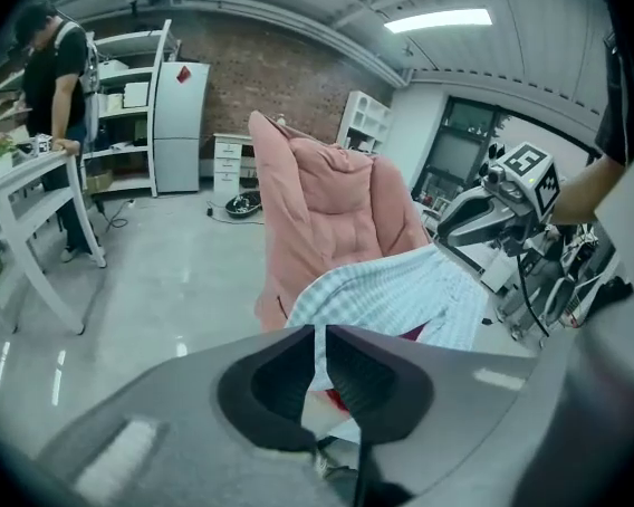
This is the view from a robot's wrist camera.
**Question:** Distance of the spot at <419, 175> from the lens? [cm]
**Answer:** 284.0 cm.

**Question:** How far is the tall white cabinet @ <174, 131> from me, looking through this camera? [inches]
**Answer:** 48.6 in.

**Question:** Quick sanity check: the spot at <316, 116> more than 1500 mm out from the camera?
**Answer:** Yes.

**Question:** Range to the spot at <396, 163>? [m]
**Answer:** 2.953 m.

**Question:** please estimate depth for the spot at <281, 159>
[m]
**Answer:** 0.315 m.

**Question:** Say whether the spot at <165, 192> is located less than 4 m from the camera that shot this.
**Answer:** Yes.

